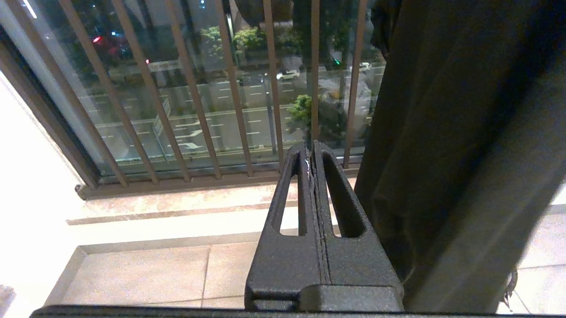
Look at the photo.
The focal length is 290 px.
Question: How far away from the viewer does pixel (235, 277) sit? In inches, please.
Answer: It's roughly 46.0 in from the lens.

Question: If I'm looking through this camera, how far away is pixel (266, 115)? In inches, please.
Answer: 38.6 in from the camera.

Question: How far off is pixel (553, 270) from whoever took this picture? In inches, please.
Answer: It's roughly 42.3 in from the lens.

